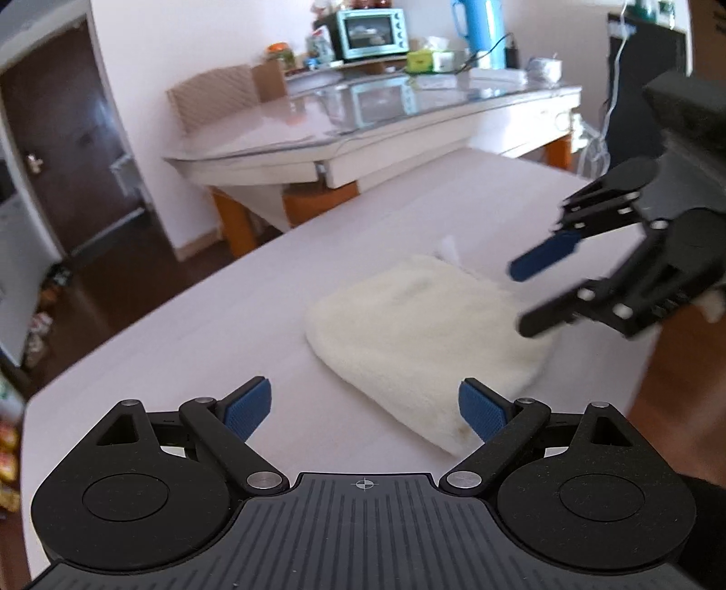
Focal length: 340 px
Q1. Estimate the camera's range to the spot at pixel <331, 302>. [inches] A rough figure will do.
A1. 11 inches

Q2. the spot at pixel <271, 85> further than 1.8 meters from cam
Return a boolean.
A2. false

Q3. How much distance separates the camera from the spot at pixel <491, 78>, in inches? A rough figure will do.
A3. 29 inches

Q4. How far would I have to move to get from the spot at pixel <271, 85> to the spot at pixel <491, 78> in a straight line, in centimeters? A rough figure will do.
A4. 108 centimeters

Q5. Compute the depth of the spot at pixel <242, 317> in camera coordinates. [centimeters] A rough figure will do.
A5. 30 centimeters

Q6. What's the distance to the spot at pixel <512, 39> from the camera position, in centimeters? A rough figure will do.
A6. 66 centimeters

